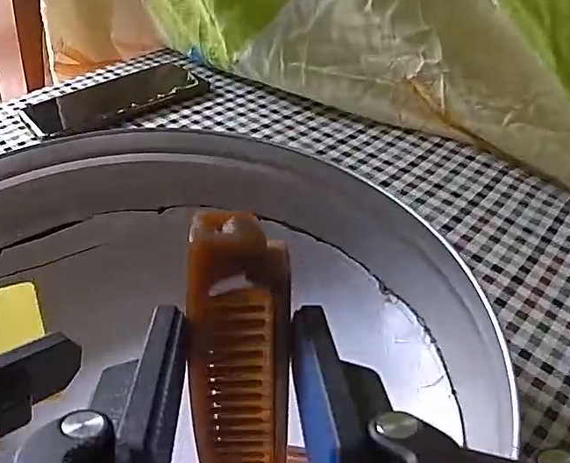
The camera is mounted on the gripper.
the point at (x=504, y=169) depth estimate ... 37.3 centimeters
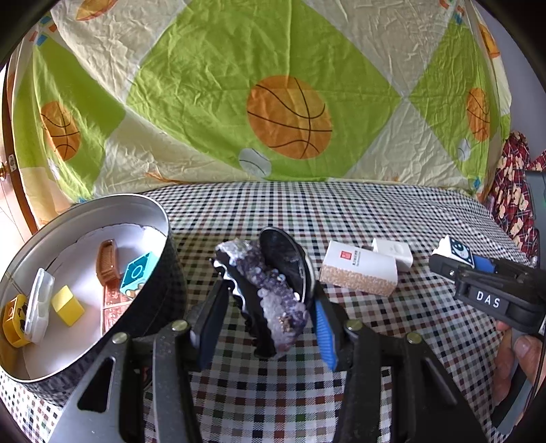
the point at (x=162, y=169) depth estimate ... 37.1 centimeters
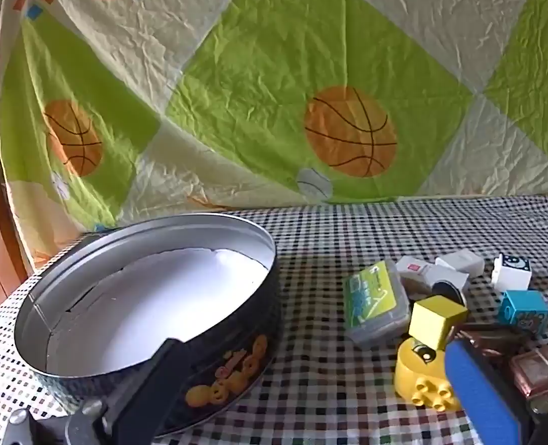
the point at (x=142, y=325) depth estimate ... 27.6 centimeters
